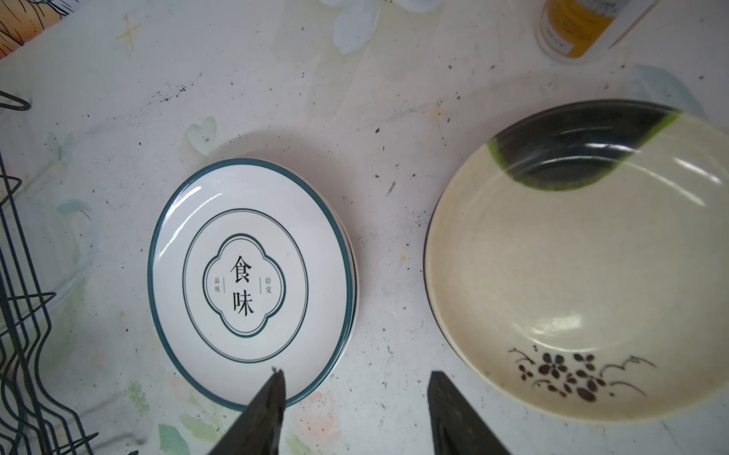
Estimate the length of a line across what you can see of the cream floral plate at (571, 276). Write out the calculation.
Real span ≈ 15.1 cm
Edges: (576, 102), (576, 418)
Span in the image = 418 − 102 = 316 px
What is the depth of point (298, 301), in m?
0.197
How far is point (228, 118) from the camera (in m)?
0.229
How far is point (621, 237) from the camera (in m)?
0.136
